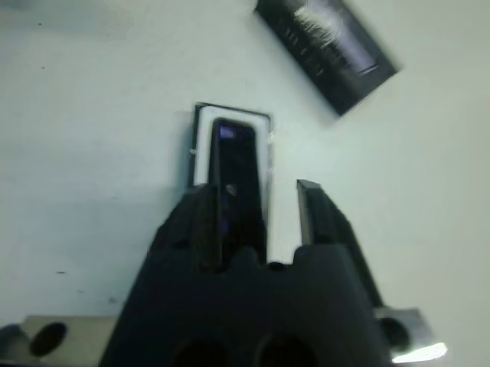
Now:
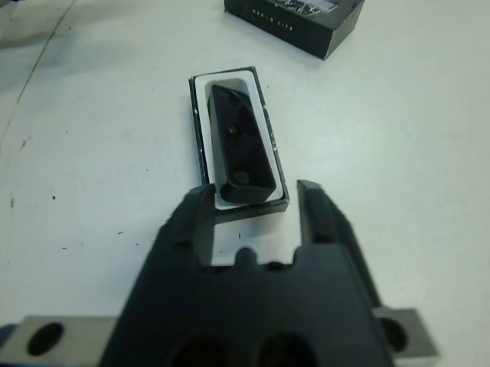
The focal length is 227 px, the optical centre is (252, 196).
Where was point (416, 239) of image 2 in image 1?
hidden
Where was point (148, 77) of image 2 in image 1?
[140, 66]
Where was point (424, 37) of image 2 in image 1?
[432, 124]
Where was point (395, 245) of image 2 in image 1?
hidden
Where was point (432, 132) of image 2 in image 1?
[406, 227]
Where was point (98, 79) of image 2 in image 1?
[72, 44]
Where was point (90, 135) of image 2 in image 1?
[46, 124]
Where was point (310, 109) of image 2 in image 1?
[311, 171]
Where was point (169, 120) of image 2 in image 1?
[156, 135]
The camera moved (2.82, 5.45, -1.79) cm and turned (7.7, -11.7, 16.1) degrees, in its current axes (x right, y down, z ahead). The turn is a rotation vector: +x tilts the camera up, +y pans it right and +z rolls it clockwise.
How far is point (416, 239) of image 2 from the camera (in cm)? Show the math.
Same point in image 1: hidden, so can't triangulate
Depth ~ 14.3 cm
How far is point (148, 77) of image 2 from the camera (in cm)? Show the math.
Same point in image 1: (140, 66)
Lens distortion: small
Corrected for the turn = (140, 66) rotated by (-7.7, 11.7, -16.1) degrees = (174, 137)
Disparity in y = 137 - 77 = 60 px
Pixels from centre = 137 - 196 = -59 px
Depth = (focal length * move down - pixels from centre * move ahead) / disparity = (227 * 5.45 - (-59) * (-1.79)) / 60 = (1237.15 - 105.61) / 60 = 1131.54 / 60 = 18.9 cm
